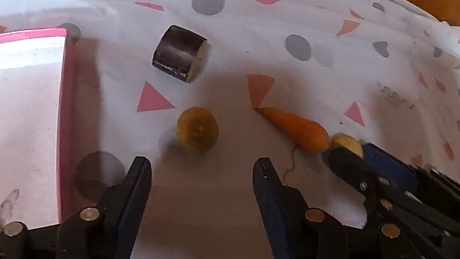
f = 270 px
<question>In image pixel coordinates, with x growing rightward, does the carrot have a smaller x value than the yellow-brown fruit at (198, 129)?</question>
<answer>no</answer>
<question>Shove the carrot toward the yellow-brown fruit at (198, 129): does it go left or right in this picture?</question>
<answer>left</answer>
